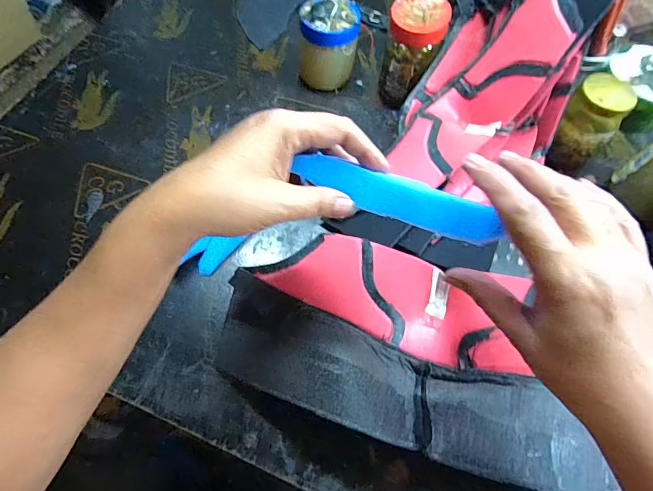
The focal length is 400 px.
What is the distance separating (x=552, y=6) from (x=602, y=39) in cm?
10.9

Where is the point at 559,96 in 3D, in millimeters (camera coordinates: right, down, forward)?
(249, -160, 447)

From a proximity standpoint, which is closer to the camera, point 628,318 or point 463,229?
point 628,318

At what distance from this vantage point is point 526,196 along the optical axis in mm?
220

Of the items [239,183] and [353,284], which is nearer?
[239,183]

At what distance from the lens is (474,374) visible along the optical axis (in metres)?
0.353

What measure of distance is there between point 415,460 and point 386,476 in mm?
29

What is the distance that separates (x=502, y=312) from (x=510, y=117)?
10.46 inches

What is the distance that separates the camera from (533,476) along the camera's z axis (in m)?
0.302

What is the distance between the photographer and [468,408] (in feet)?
1.098

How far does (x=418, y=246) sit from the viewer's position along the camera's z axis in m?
0.418

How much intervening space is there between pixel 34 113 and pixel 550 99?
625 mm

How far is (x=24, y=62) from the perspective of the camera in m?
0.922

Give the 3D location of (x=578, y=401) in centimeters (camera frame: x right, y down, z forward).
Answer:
(13.2, 8.2, 22.2)

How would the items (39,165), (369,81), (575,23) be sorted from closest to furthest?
(575,23)
(39,165)
(369,81)

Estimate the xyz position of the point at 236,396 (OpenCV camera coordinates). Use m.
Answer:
(-0.085, 0.141, 0.372)

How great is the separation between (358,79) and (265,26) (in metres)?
0.179

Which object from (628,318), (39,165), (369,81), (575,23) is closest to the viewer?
(628,318)

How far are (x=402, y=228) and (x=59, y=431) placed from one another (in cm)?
32.6

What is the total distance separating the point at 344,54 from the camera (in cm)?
50.4

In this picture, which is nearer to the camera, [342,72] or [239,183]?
[239,183]

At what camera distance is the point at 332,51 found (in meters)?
0.500

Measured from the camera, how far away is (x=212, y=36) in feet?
1.918
